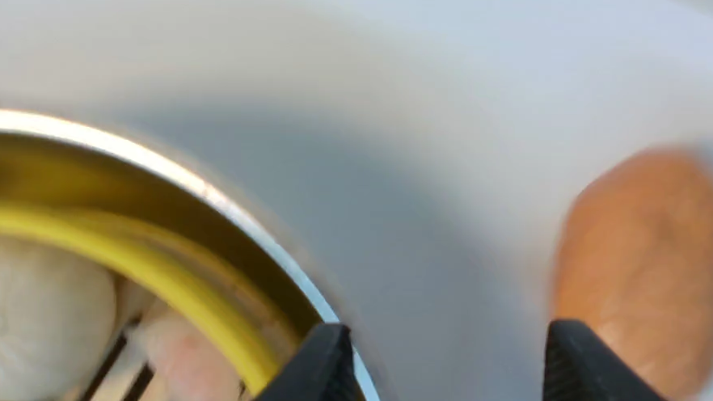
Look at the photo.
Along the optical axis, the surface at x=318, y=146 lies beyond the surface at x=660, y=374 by 0.068 m.
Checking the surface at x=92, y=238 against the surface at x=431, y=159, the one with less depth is the surface at x=92, y=238.
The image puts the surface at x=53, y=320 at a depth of 0.198 m.
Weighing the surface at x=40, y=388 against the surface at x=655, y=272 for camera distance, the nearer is the surface at x=40, y=388.
